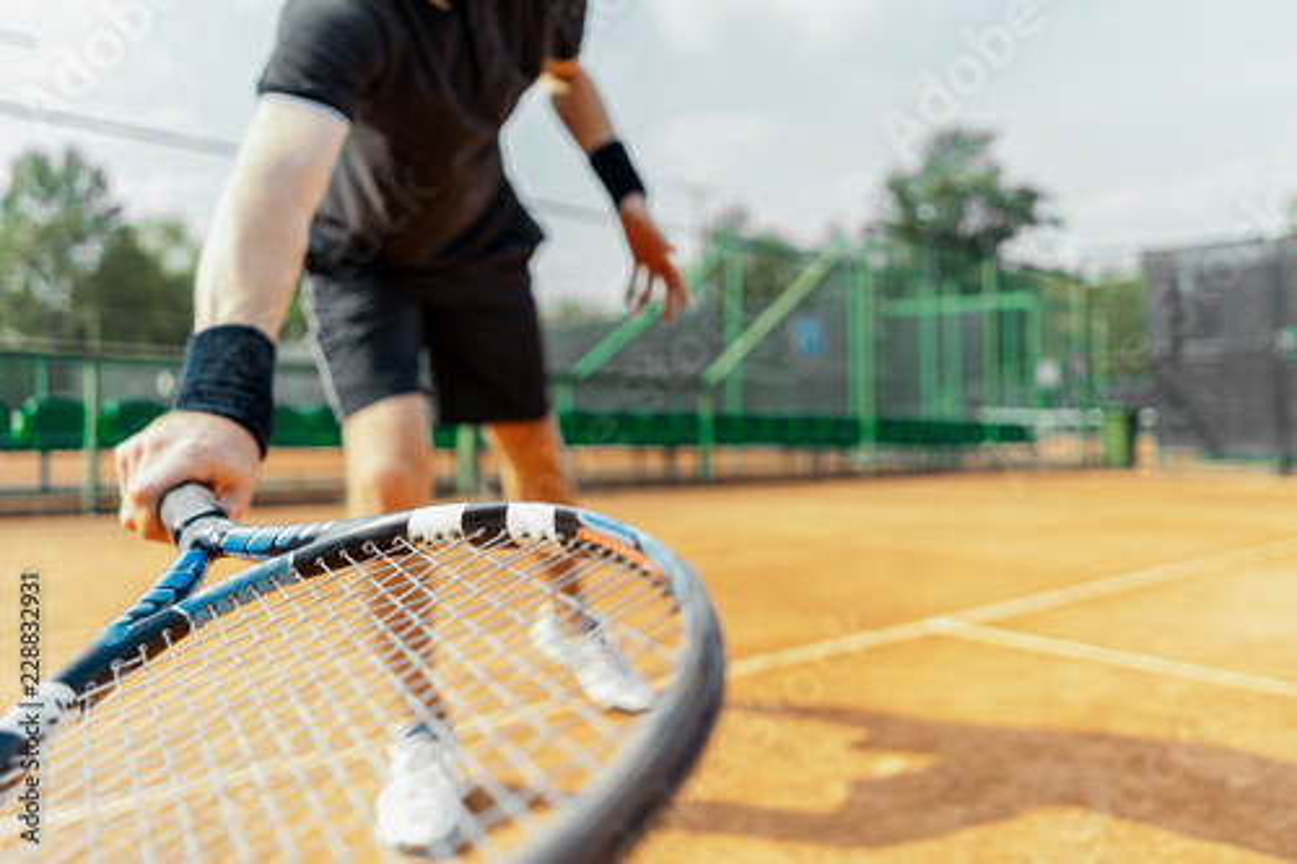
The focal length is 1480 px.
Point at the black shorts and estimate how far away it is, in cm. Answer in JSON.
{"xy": [431, 346], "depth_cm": 239.7}
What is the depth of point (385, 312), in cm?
219.9
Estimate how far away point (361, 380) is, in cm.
216.6
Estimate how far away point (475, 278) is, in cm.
233.5
